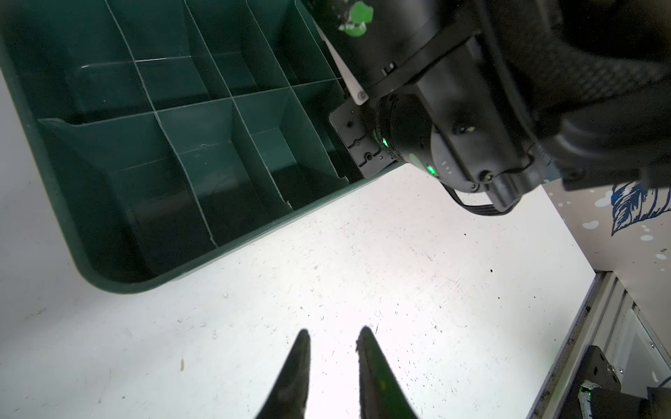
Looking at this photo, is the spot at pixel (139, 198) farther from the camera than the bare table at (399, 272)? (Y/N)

N

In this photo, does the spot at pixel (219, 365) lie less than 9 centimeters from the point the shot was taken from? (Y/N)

N

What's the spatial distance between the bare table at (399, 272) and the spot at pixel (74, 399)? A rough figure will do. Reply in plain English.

A straight line from the bare table at (399, 272) to the spot at pixel (74, 399) would be 30 centimeters long.

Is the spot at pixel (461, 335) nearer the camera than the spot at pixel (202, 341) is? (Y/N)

N

